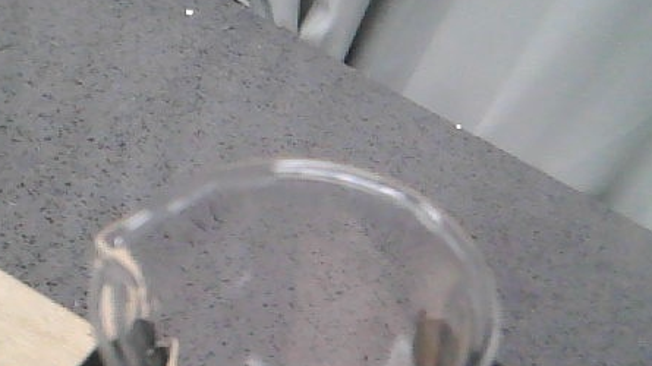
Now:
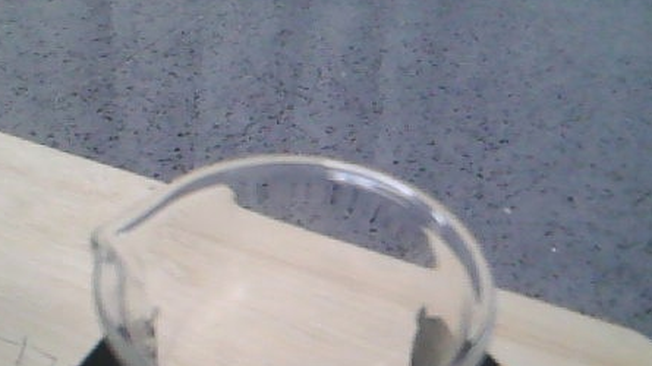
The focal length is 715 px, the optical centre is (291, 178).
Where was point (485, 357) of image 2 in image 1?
on the gripper
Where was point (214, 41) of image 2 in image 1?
[142, 134]
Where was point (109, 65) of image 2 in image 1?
[51, 150]
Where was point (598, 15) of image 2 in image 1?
[442, 158]
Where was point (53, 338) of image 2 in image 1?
out of view
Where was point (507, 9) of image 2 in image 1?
[378, 136]
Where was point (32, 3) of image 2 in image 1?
out of view
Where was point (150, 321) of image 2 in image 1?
moved
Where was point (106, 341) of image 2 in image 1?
on the gripper
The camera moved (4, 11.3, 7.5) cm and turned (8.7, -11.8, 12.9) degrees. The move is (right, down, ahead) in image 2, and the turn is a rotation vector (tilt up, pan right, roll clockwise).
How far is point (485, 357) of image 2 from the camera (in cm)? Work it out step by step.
Same point in image 1: it moves with the camera, so can't triangulate
Estimated depth ≈ 10.2 cm
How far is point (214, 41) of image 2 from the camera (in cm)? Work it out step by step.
Same point in image 1: (142, 134)
Lens distortion: small
With the camera's turn undone = (142, 134) rotated by (-8.7, 11.8, -12.9) degrees = (296, 260)
Shift in y = 260 - 41 = 219 px
Pixels from centre = 260 - 178 = 82 px
Depth = (focal length · move down - pixels from centre · move ahead) / shift = (715 · 11.3 - 82 · 7.5) / 219 = (8079.5 - 615) / 219 = 7464.5 / 219 = 34.1 cm
